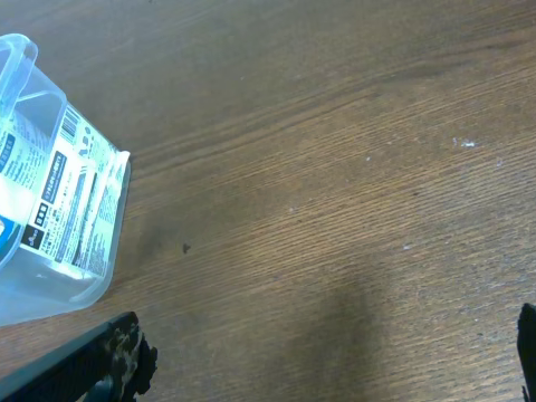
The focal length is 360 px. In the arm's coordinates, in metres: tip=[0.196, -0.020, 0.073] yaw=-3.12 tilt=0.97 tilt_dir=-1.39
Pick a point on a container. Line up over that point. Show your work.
Container: at (44, 169)
Spot straight below the gripper: (357, 365)
Gap right in the picture ≈ -0.143 m
Gap up in the picture ≈ 0.085 m
Picture right, in the arm's axes = (cos(yaw), sin(yaw)) = (cos(-3.12), sin(-3.12)) = (-1.000, -0.022)
Picture up, in the arm's axes = (-sin(yaw), cos(yaw)) = (0.022, -1.000)
Move = gap right × picture right + gap up × picture up = -0.143 × (-1.000, -0.022) + 0.085 × (0.022, -1.000) = (0.145, -0.082) m
New position = tip + move = (0.196, -0.020) + (0.145, -0.082) = (0.341, -0.102) m
Distance to move = √(0.145² + (-0.082)²) = 0.167 m
Lined up before moving (within 0.02 m)? 0.167 ≥ 0.02, so no
